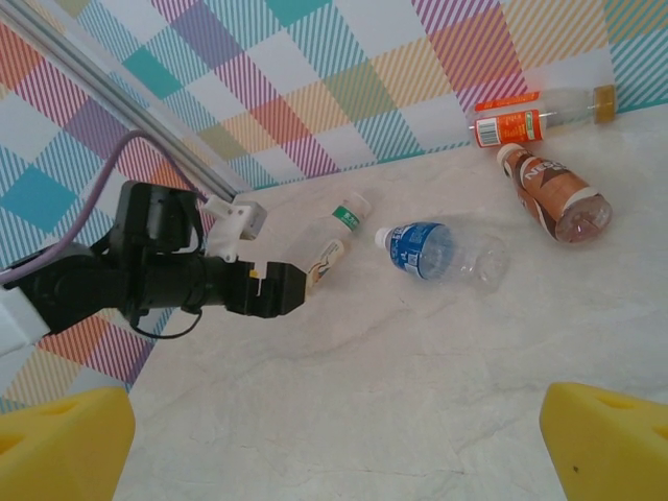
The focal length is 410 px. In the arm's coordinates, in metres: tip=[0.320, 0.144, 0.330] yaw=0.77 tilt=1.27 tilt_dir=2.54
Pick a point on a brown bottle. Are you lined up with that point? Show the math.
Brown bottle: at (556, 194)
Going straight down, the gripper lands: below the picture
Offset right in the picture ≈ 0.097 m
Offset up in the picture ≈ 0.270 m
Picture right, in the arm's axes = (cos(yaw), sin(yaw)) = (cos(0.77), sin(0.77)) = (0.718, 0.696)
Picture up, in the arm's axes = (-sin(yaw), cos(yaw)) = (-0.696, 0.718)
Move = offset right * picture right + offset up * picture up = 0.097 * (0.718, 0.696) + 0.270 * (-0.696, 0.718) = (-0.118, 0.261) m
Goal = tip + move = (0.320, 0.144) + (-0.118, 0.261) = (0.202, 0.405) m
Length of the move = sqrt((-0.118)^2 + 0.261^2) = 0.286 m
Lined up (within 0.02 m)? 0.286 >= 0.02, so no
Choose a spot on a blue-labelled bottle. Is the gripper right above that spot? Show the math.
Blue-labelled bottle: at (433, 251)
Going straight down, the gripper lands: below the picture
Offset right in the picture ≈ -0.038 m
Offset up in the picture ≈ 0.283 m
Picture right, in the arm's axes = (cos(yaw), sin(yaw)) = (cos(0.77), sin(0.77)) = (0.718, 0.696)
Picture up, in the arm's axes = (-sin(yaw), cos(yaw)) = (-0.696, 0.718)
Move = offset right * picture right + offset up * picture up = -0.038 * (0.718, 0.696) + 0.283 * (-0.696, 0.718) = (-0.224, 0.177) m
Goal = tip + move = (0.320, 0.144) + (-0.224, 0.177) = (0.096, 0.321) m
Length of the move = sqrt((-0.224)^2 + 0.177^2) = 0.285 m
Lined up (within 0.02 m)? 0.285 >= 0.02, so no
